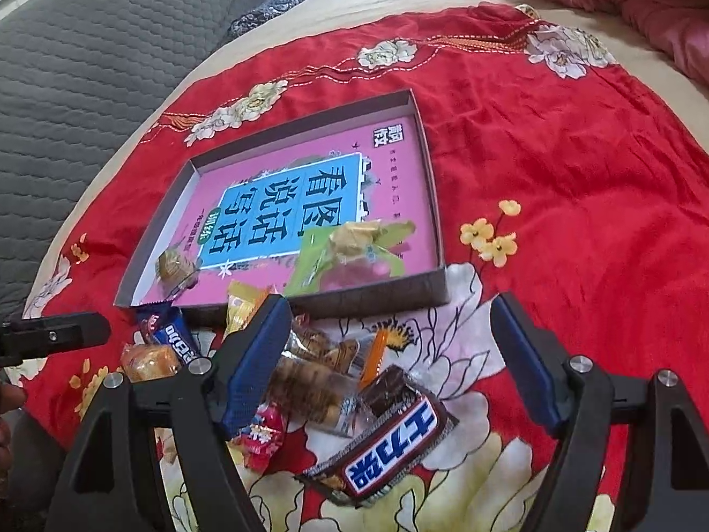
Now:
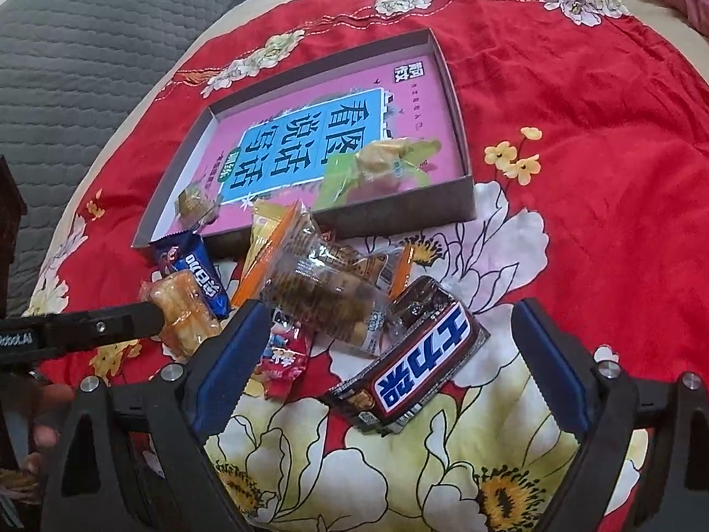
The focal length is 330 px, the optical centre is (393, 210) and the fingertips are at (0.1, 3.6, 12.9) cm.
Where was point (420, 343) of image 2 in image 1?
[387, 435]
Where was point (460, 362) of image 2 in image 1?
[427, 449]
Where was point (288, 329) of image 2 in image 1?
[265, 408]
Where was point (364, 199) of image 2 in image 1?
[337, 286]
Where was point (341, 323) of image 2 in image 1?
[314, 407]
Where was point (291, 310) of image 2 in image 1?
[267, 391]
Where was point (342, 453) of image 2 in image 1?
[318, 522]
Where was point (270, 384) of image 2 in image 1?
[249, 456]
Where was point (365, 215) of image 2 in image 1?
[338, 300]
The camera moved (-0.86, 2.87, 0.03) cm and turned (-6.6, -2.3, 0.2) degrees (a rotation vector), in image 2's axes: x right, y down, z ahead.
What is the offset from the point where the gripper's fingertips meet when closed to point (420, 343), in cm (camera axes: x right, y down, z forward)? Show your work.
Match in image 1: (387, 435)
Lens distortion: too large to triangulate
Estimated depth ~ 13.3 cm
Right of the camera ~ 1.2 cm
Down from the camera ~ 5.7 cm
From the fingertips = (right, down, depth) - fingertips = (1.2, 5.7, 13.3) - (0.1, 3.6, 12.9) = (1.1, 2.1, 0.4) cm
If I closed now, would that point be between the fingertips? no
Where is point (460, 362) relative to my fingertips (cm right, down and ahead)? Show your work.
Match in image 1: (427, 449)
Lens distortion: too large to triangulate
Estimated depth ~ 13.7 cm
Right of the camera ~ 3.1 cm
Down from the camera ~ 6.9 cm
From the fingertips = (right, down, depth) - fingertips = (3.1, 6.9, 13.7) - (0.1, 3.6, 12.9) = (3.0, 3.3, 0.8) cm
If I closed now, would that point be between the fingertips? no
